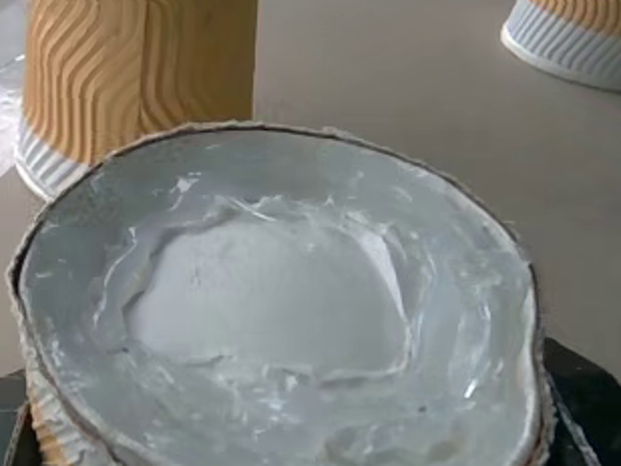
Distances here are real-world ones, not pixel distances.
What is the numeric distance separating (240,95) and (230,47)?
1.5 centimetres

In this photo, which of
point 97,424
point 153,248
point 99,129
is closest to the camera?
point 97,424

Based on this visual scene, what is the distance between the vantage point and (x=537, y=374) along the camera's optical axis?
2.98 inches

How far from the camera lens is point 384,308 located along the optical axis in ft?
0.272

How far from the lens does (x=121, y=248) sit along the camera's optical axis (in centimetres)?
8.3

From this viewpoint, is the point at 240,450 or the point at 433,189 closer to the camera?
the point at 240,450

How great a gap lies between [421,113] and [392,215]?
19.7 cm

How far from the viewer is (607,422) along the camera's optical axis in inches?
2.99

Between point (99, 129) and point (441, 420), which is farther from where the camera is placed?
point (99, 129)

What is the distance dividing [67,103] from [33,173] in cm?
2.5

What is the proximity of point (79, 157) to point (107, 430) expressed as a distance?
0.489 feet

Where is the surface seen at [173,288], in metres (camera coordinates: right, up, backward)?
(-0.014, -0.006, -0.081)

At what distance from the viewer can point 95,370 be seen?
0.225ft

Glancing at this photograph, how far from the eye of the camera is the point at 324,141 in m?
0.099

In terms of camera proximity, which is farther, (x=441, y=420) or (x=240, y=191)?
(x=240, y=191)

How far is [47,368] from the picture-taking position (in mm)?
67

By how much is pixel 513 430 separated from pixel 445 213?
3.0 centimetres

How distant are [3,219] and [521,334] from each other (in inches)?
6.12

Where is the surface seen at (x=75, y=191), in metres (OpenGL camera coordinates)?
(-0.026, 0.005, -0.086)

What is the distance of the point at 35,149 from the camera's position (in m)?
0.209

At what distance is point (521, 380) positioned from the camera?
0.075 meters

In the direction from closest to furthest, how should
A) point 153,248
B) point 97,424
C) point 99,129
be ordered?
point 97,424
point 153,248
point 99,129

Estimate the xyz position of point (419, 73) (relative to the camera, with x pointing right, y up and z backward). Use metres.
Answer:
(0.039, 0.058, -0.310)
